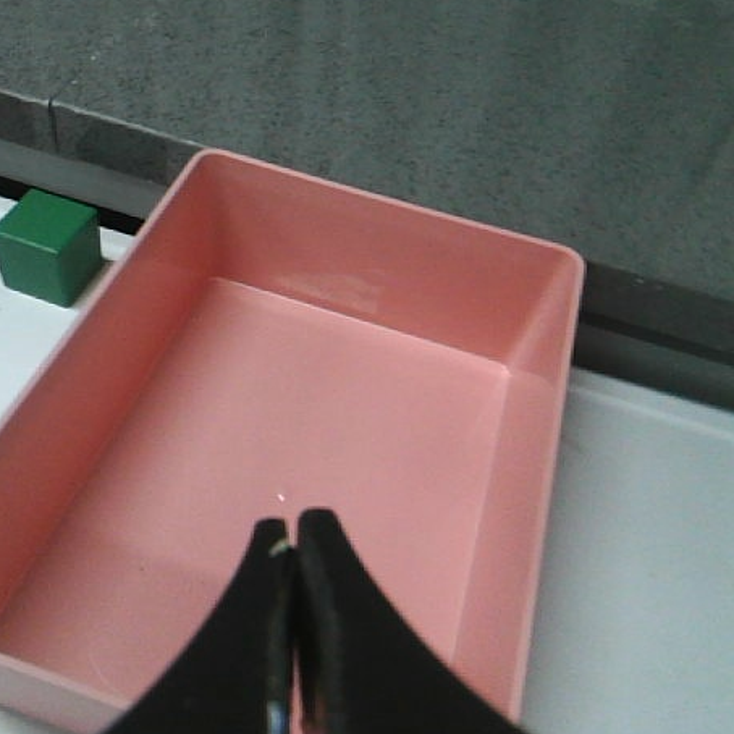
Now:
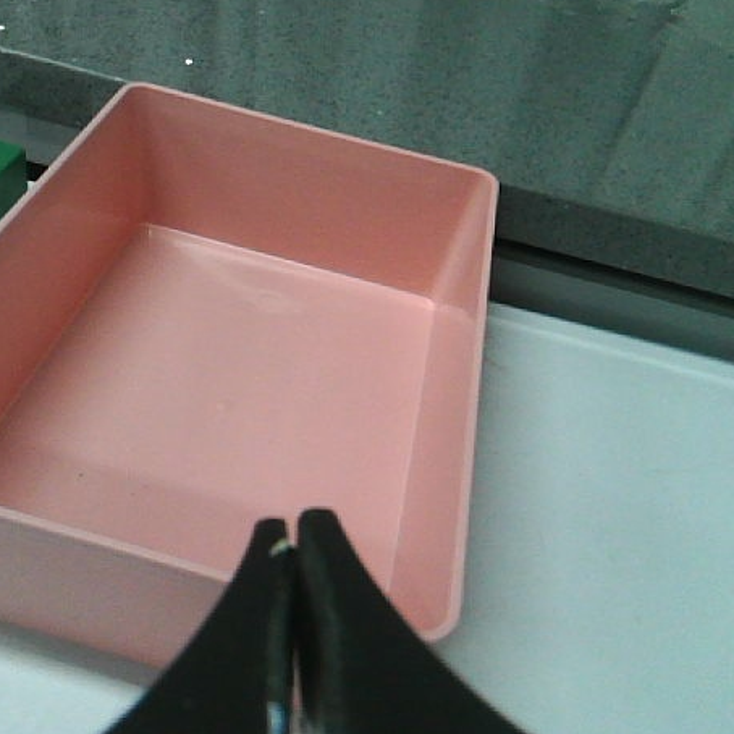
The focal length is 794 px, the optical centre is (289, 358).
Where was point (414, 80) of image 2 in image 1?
[501, 125]
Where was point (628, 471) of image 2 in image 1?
[709, 577]
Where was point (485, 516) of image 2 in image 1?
[551, 628]
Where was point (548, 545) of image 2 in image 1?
[617, 664]
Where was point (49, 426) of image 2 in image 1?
[114, 514]
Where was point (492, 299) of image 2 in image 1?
[572, 368]
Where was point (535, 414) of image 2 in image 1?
[613, 506]
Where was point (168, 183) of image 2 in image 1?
[239, 243]
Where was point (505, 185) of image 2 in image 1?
[593, 262]
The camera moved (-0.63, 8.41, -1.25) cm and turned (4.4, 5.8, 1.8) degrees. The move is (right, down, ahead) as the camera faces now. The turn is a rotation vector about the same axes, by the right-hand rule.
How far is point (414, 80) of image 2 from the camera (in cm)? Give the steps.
Match in image 1: (501, 125)
Lens distortion: small
Without the rotation = (501, 125) rotated by (-4.4, -5.8, -1.8) degrees = (408, 189)
Shift in y = 189 − 80 = 109 px
Pixels from centre = 189 − 358 = -169 px
Depth = (focal length × move down − pixels from centre × move ahead) / shift = (794 × 8.41 − (-169) × (-1.25)) / 109 = (6677.54 − 211.25) / 109 = 6466.29 / 109 = 59.3 cm
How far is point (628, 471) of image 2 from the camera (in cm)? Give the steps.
Match in image 1: (709, 577)
Lens distortion: small
Without the rotation = (709, 577) rotated by (-4.4, -5.8, -1.8) degrees = (627, 620)
Shift in y = 620 − 471 = 149 px
Pixels from centre = 620 − 358 = 262 px
Depth = (focal length × move down − pixels from centre × move ahead) / shift = (794 × 8.41 − 262 × (-1.25)) / 149 = (6677.54 − (-327.5)) / 149 = 7005.04 / 149 = 47.0 cm
